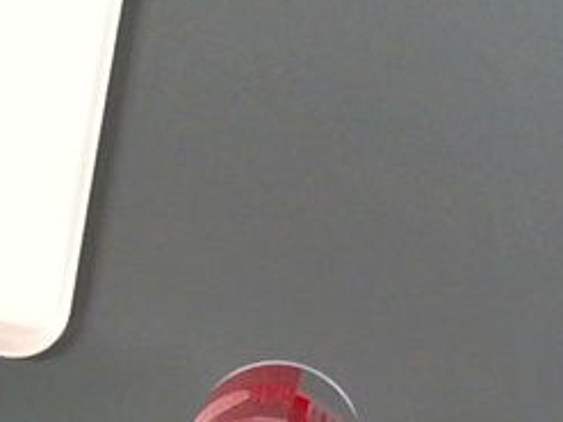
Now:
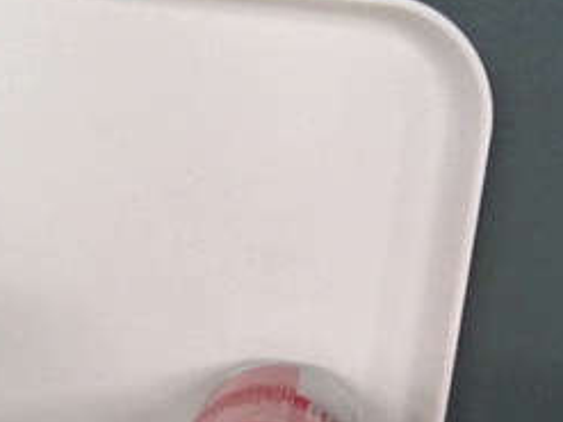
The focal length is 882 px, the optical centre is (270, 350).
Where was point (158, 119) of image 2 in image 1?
out of view
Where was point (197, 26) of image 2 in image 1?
out of view
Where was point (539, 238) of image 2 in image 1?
[168, 23]
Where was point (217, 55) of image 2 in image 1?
out of view
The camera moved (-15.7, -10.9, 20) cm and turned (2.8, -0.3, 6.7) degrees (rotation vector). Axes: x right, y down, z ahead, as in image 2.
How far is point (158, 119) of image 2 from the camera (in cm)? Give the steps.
In image 1: out of view, so can't triangulate
Depth by eye ≈ 26.9 cm
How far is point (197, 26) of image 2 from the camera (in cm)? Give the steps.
In image 1: out of view, so can't triangulate
Depth by eye ≈ 26.3 cm
